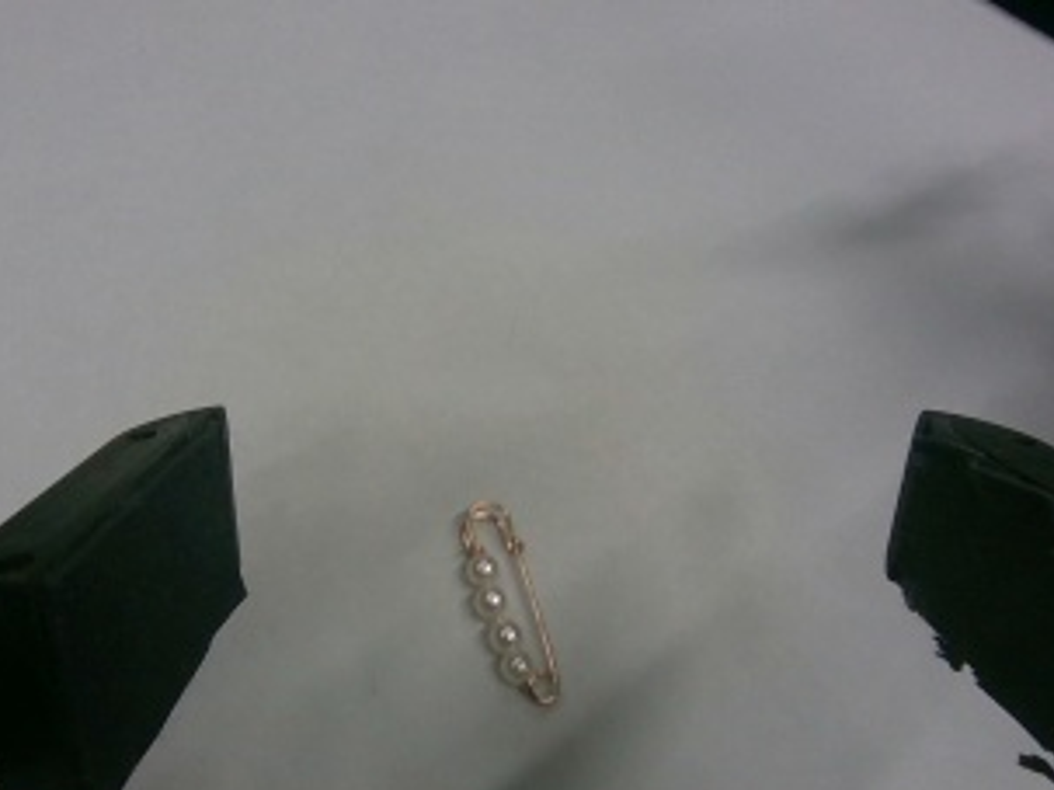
The pin near <537, 680>: how long? I need it in cm. 3.8
Could you tell me the width of the pin near <537, 680>? I need it in cm. 1.1
Distance of the pin near <537, 680> from the lens? I need it in cm. 13.1
